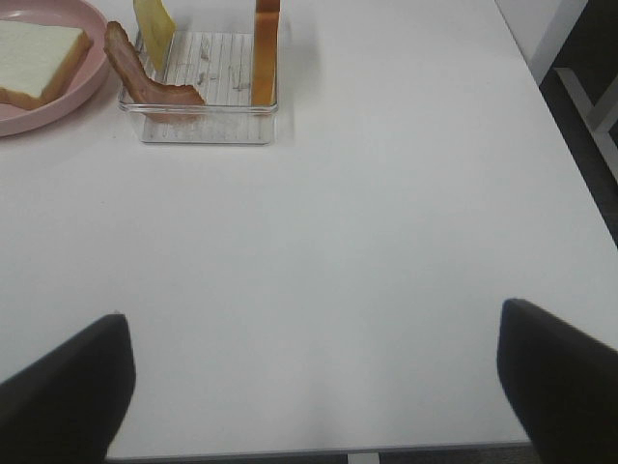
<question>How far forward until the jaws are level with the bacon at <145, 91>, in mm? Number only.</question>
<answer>343</answer>
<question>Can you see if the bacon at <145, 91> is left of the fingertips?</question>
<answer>yes</answer>
